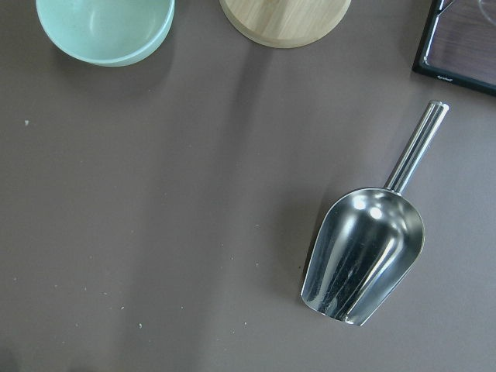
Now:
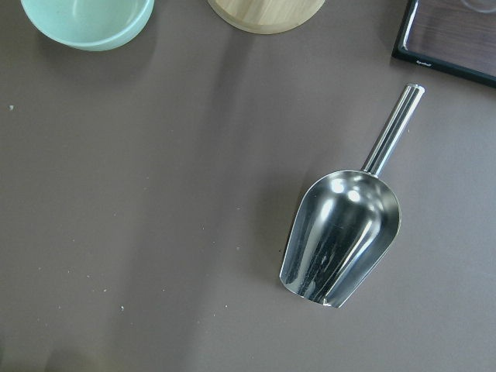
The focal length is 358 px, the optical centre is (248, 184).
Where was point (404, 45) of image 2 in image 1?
[425, 60]
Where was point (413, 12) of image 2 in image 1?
[434, 27]
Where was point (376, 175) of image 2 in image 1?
[399, 193]
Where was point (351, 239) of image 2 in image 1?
[373, 256]
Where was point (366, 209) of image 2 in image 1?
[389, 227]
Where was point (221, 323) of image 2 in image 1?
[240, 341]
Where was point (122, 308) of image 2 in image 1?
[140, 325]
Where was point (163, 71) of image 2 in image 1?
[180, 86]
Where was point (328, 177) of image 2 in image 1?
[350, 195]
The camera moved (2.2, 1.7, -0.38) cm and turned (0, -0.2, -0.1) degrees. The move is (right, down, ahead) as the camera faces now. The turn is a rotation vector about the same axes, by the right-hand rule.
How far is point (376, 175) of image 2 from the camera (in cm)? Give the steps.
In image 1: (399, 193)
Lens distortion: small
Corrected for the turn = (399, 193) rotated by (0, 0.2, 0.1) degrees = (400, 193)
Disparity in x = 400 - 376 = 24 px
Pixels from centre = 400 - 248 = 152 px
Depth = (focal length * move right - pixels from centre * move ahead) / disparity = (358 * 2.2 - 152 * (-0.38)) / 24 = (787.6 - (-57.76)) / 24 = 845.36 / 24 = 35.2 cm
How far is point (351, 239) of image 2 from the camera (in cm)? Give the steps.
In image 1: (373, 256)
Lens distortion: small
Corrected for the turn = (373, 256) rotated by (0, 0.2, 0.1) degrees = (374, 256)
Disparity in x = 374 - 351 = 23 px
Pixels from centre = 374 - 248 = 126 px
Depth = (focal length * move right - pixels from centre * move ahead) / disparity = (358 * 2.2 - 126 * (-0.38)) / 23 = (787.6 - (-47.88)) / 23 = 835.48 / 23 = 36.3 cm
